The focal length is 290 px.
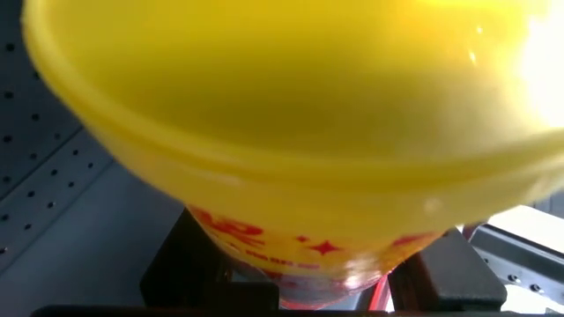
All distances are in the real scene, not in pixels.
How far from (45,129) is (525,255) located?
56.0 cm

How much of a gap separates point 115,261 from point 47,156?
112 millimetres

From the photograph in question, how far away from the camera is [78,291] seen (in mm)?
250

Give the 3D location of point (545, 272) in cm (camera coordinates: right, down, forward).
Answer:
(34.6, 14.5, 37.5)

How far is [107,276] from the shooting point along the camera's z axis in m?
0.26

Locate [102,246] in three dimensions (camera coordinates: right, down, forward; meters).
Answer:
(-0.169, 0.079, 0.269)

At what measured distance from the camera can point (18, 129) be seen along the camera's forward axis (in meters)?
0.22

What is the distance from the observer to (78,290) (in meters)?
0.25

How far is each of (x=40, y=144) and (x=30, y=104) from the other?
0.119 ft

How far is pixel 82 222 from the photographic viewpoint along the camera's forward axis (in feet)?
0.92

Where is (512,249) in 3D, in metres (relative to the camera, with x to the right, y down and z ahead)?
(0.306, 0.116, 0.377)

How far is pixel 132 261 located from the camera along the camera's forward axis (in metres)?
0.26

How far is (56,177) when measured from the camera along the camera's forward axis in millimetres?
265

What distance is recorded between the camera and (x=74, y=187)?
0.28m

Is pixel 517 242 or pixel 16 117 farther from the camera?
pixel 517 242

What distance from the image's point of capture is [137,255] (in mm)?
267

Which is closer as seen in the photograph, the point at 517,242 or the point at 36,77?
the point at 36,77

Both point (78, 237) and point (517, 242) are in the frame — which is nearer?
point (78, 237)

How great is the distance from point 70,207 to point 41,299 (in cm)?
8.4

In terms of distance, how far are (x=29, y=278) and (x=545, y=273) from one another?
58.4 cm
